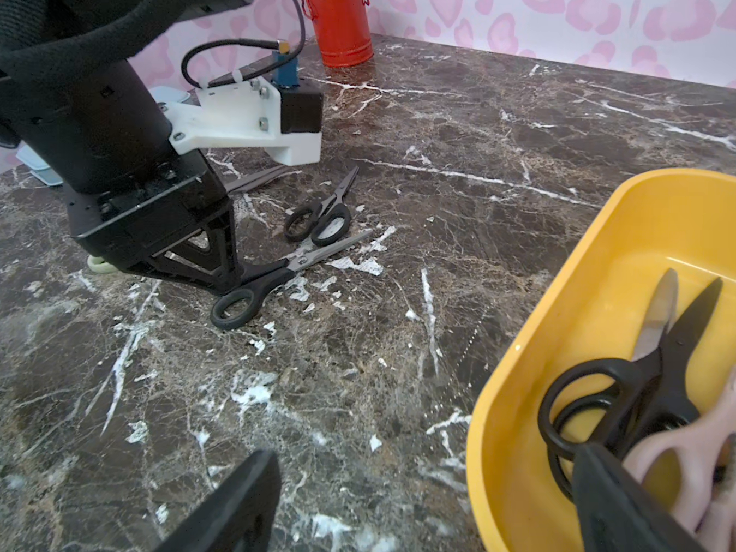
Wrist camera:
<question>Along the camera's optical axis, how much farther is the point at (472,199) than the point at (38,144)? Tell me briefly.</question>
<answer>By about 14.7 centimeters.</answer>
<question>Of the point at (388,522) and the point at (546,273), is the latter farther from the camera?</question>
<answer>yes</answer>
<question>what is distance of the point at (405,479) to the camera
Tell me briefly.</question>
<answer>Estimated at 19.5 centimeters.</answer>
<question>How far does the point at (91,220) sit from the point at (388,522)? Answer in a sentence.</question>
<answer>They're about 19.6 centimeters apart.</answer>
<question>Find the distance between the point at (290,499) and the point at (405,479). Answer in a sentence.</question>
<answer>It's about 6.1 centimeters.</answer>
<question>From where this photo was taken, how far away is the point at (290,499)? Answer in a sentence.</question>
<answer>Its depth is about 20.3 centimeters.</answer>
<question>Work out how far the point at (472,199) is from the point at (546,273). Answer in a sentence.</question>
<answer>They're about 10.4 centimeters apart.</answer>
